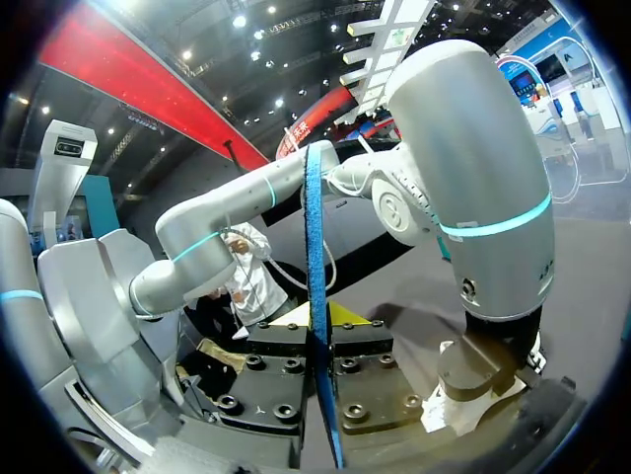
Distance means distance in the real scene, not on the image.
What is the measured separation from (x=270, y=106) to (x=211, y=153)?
8.111 feet

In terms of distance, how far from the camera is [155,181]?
5.515m

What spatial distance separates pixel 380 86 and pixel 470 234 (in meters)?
8.220

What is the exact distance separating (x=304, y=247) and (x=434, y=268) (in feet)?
6.935

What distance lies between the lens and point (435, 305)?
1.669ft

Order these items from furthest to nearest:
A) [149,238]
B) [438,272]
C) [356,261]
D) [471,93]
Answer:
1. [149,238]
2. [356,261]
3. [438,272]
4. [471,93]

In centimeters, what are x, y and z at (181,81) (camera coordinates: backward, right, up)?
(-338.1, -341.9, 360.8)

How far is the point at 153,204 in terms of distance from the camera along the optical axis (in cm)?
552.1

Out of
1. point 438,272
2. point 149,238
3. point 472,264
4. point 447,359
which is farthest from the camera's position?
point 149,238

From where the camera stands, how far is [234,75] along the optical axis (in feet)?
13.744

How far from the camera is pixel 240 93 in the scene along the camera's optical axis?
4833mm

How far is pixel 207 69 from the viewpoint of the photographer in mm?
3605

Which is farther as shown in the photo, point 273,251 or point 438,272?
point 273,251

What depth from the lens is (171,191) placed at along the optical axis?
18.697 feet

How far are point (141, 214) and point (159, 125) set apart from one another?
10.934 feet

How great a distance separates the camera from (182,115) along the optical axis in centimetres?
408.4

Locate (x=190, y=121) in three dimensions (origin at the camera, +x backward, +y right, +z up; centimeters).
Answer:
(-441.6, -353.9, 288.1)

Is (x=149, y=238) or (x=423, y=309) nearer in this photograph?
(x=423, y=309)

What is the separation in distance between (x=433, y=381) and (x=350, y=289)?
68.2 cm

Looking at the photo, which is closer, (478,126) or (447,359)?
(478,126)

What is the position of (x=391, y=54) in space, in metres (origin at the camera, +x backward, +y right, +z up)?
(-5.033, 2.469, 5.889)

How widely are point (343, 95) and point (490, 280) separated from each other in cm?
745.6

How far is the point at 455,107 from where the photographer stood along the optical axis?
0.076m
